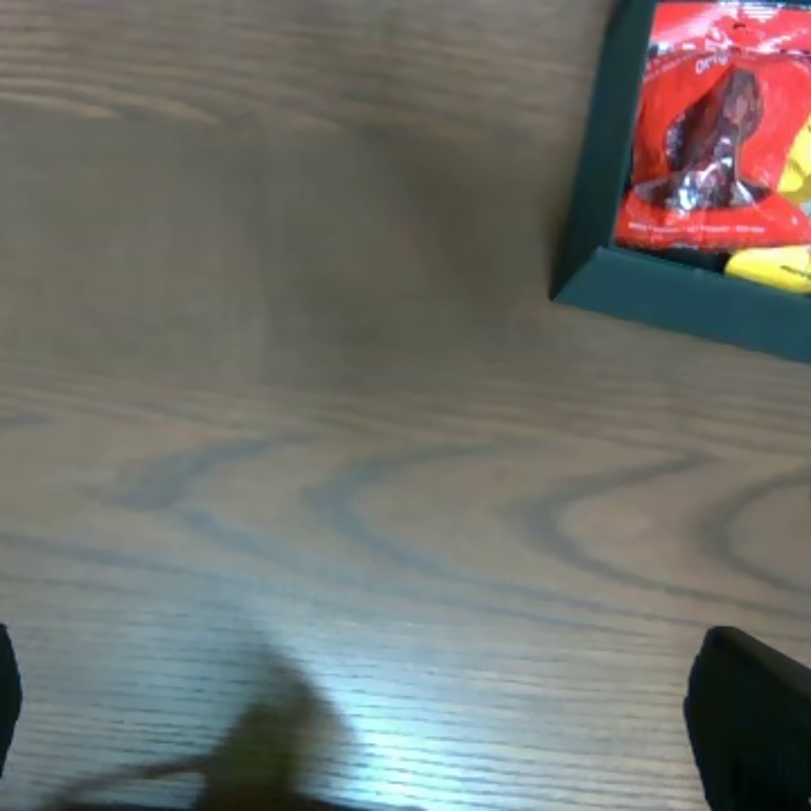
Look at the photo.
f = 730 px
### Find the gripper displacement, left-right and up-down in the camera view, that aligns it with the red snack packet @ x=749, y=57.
Right: 20.5 cm, then up: 6.9 cm.

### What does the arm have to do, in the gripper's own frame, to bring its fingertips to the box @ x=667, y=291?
Right: 15.8 cm, then down: 3.5 cm, then forward: 27.5 cm.

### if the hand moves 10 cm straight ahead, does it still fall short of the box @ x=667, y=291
Yes.

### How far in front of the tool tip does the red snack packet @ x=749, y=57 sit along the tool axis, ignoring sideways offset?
~33.9 cm.

